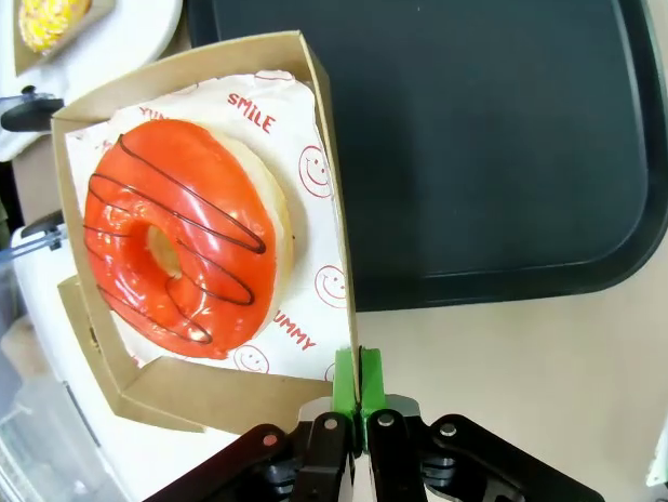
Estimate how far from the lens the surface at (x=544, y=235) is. 19.9 cm.
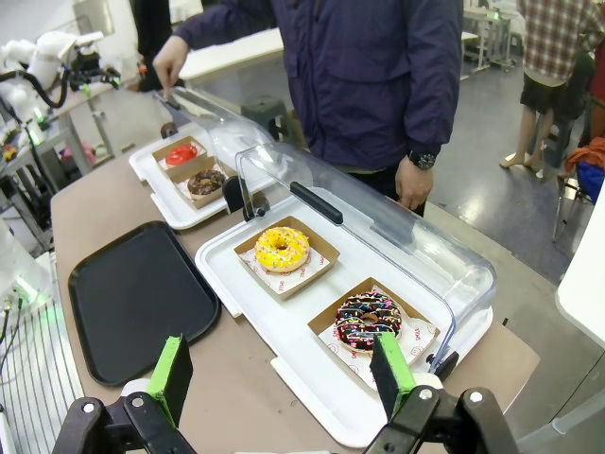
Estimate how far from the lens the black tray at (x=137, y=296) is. 58.5 cm.
